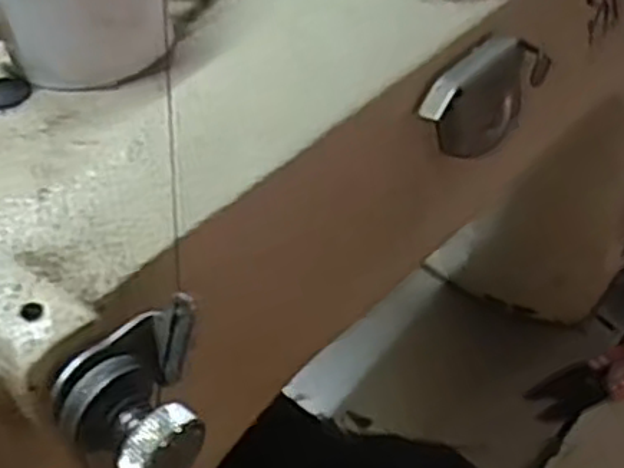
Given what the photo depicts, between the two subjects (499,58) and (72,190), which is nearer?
(72,190)

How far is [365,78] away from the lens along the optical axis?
0.193 metres

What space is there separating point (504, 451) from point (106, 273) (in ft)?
0.920

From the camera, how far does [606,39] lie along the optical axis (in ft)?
0.907

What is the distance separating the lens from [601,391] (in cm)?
41.3

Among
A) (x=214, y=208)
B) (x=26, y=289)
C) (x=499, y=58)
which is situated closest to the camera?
(x=26, y=289)

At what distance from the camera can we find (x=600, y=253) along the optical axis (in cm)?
40.5

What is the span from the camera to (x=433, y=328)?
17.14 inches

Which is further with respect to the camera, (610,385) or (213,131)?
(610,385)

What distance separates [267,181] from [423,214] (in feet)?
0.199

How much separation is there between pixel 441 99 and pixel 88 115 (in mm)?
79

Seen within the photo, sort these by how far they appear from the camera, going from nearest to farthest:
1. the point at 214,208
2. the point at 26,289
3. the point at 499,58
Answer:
1. the point at 26,289
2. the point at 214,208
3. the point at 499,58

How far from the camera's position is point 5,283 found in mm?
145

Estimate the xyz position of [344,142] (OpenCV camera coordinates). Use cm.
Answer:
(0.7, -2.0, 18.9)

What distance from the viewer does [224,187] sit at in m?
0.168

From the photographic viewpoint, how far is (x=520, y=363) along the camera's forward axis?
0.427 m

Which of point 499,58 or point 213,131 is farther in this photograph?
point 499,58

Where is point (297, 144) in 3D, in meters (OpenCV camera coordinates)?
(-0.003, -0.018, 0.179)

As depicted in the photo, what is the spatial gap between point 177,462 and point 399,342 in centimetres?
29.7

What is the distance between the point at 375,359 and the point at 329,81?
0.828 ft

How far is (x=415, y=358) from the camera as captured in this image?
1.391 feet

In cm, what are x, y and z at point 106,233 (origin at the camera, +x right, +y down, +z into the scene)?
(-3.6, 0.0, 15.6)

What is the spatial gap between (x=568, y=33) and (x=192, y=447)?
0.172 metres
